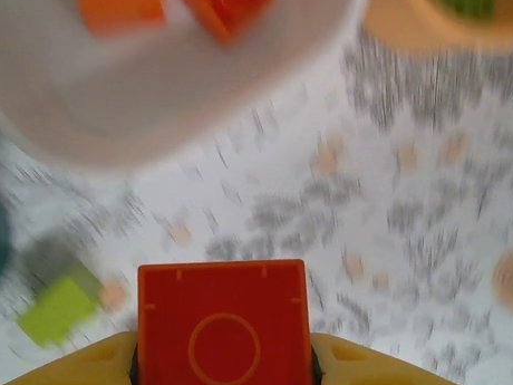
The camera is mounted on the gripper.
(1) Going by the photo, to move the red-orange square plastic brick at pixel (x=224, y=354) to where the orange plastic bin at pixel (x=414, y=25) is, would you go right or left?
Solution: right
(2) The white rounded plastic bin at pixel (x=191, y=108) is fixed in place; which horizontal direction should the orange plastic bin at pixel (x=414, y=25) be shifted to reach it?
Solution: left
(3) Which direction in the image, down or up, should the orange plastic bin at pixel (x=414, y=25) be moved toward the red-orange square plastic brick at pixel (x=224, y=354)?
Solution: down
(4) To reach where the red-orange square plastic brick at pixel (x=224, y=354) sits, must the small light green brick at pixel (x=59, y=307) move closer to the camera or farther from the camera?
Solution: closer
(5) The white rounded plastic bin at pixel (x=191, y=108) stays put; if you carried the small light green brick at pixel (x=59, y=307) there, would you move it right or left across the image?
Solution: right
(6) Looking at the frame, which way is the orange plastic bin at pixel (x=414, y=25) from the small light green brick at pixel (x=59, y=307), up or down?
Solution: up
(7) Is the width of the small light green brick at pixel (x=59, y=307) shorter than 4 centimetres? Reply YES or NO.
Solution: YES
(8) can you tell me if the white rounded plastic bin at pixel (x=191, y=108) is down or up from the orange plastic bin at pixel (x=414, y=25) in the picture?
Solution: down
